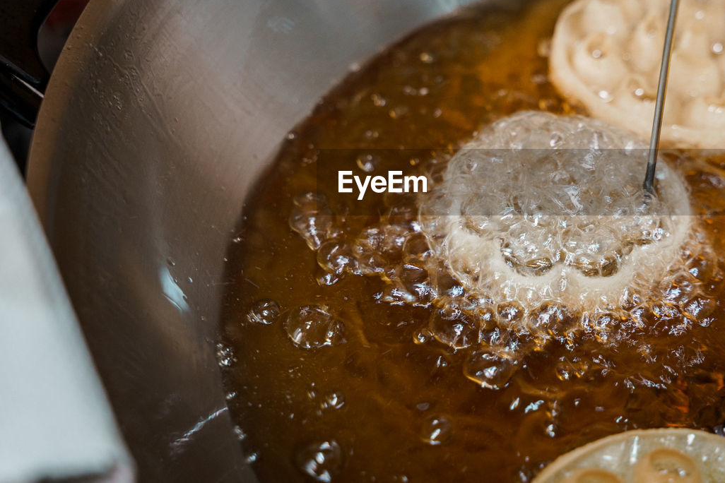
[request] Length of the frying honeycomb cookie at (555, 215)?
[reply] 78 mm
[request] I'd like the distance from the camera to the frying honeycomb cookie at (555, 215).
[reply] 330 mm
